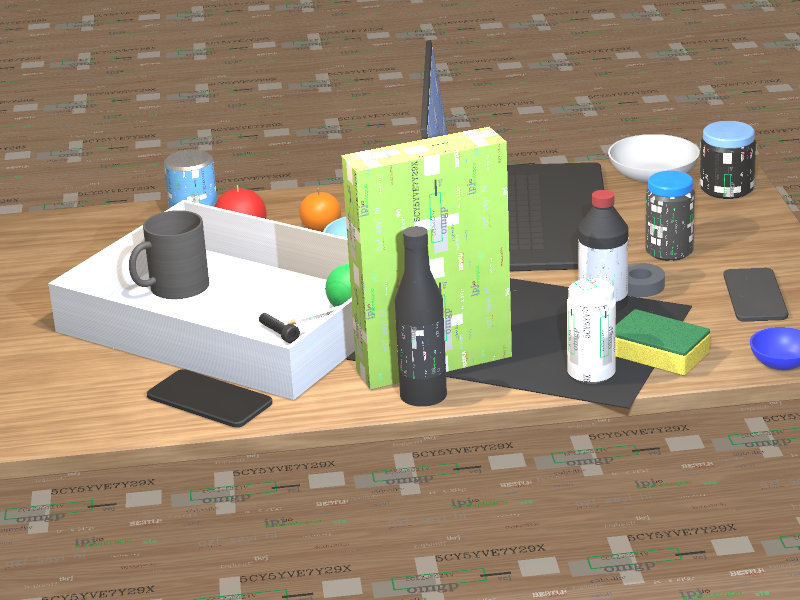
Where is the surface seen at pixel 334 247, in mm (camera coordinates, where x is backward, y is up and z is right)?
(-2697, 74, -92)

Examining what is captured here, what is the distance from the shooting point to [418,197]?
236.1 centimetres

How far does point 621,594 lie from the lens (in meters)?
3.58

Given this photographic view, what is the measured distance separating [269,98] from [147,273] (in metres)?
3.17

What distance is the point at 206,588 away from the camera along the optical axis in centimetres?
365.8

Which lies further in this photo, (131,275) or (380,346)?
(131,275)

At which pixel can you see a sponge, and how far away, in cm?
[661, 342], 245.7 cm

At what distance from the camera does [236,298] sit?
8.838 ft

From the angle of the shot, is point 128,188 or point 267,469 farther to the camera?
point 128,188

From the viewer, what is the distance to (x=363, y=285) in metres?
2.39

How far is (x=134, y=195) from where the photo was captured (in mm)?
5294

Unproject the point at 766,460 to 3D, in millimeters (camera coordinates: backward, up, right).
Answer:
(-3957, -332, 758)

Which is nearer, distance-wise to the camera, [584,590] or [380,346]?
[380,346]

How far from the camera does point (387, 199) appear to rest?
2.35 metres

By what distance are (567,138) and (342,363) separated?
3075 mm

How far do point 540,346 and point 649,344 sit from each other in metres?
0.15

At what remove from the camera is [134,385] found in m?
2.50

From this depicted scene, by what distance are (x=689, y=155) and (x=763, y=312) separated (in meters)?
0.51
